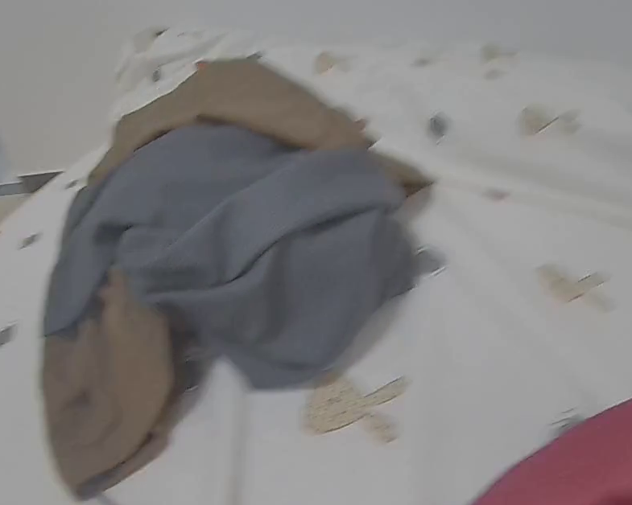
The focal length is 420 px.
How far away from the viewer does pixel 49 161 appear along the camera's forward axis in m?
1.553

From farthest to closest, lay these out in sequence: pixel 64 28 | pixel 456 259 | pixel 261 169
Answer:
pixel 64 28, pixel 456 259, pixel 261 169

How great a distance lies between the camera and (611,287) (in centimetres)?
36.2

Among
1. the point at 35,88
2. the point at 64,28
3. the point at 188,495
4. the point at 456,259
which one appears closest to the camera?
the point at 188,495

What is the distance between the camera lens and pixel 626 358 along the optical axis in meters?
0.294

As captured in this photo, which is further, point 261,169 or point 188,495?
point 261,169

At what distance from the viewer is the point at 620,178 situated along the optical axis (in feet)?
1.478

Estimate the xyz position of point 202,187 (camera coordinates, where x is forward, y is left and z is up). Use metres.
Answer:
(0.333, 0.089, 0.052)

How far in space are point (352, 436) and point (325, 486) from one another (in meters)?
0.043

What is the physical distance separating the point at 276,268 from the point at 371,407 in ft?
0.422

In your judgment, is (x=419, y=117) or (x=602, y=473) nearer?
(x=602, y=473)

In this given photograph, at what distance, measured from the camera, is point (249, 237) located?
0.998 feet

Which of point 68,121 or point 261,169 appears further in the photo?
point 68,121

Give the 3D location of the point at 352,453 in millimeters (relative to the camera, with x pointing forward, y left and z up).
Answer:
(277, -24, -144)

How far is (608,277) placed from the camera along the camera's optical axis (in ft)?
1.226

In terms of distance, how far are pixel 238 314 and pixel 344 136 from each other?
19.4cm

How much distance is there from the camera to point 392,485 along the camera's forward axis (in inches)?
9.97

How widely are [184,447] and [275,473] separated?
0.259ft

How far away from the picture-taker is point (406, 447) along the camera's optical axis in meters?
0.274

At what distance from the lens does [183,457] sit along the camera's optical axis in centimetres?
29.4

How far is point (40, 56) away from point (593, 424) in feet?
5.621

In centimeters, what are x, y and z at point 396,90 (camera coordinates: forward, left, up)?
(68.5, -12.8, 27.5)

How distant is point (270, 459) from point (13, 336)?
0.374 m
